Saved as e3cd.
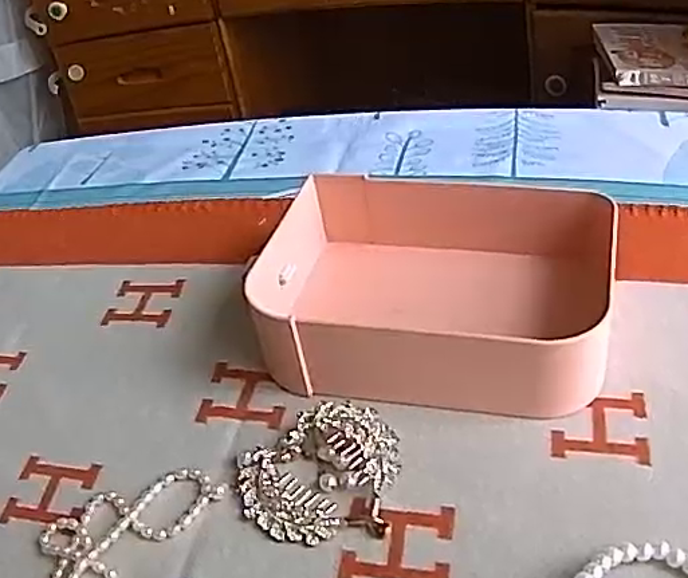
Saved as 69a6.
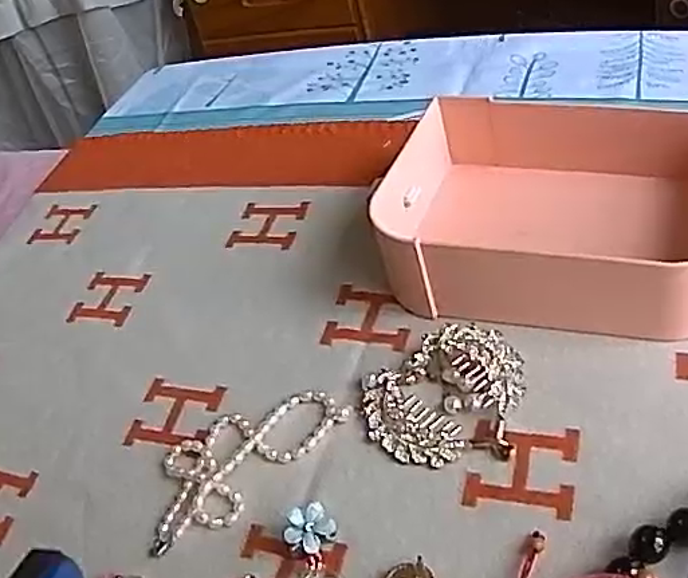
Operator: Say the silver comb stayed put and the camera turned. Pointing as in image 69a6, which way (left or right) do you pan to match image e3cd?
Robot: Right
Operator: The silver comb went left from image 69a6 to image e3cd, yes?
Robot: Yes
